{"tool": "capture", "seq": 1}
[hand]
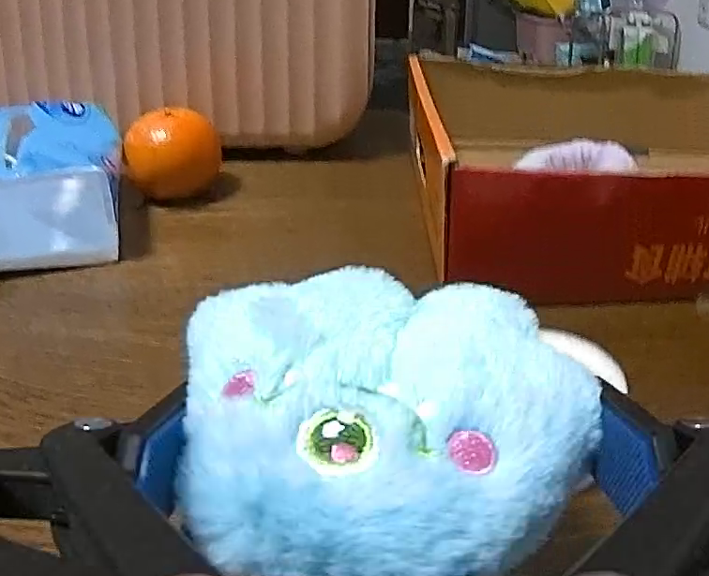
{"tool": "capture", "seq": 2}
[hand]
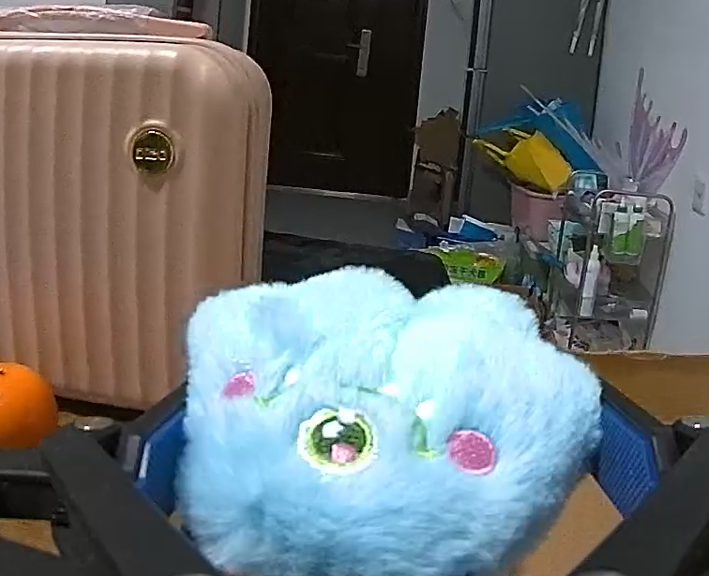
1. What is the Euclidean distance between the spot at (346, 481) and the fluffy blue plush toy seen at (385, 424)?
Around 1.2 centimetres, point to point.
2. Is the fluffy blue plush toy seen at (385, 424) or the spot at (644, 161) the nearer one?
I'd say the fluffy blue plush toy seen at (385, 424).
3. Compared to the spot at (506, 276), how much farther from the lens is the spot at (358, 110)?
By about 195.2 centimetres.
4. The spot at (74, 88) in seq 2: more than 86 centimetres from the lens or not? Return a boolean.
False
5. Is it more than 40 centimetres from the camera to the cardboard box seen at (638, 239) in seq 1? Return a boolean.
False
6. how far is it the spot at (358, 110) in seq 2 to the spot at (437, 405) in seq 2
Approximately 463.6 centimetres.
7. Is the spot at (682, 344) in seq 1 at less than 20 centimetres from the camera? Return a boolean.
False
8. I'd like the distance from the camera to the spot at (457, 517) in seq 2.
Looks like 10.4 centimetres.
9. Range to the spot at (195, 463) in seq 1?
11.3 centimetres from the camera.
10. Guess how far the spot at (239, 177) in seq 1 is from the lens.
Close to 46.1 centimetres.
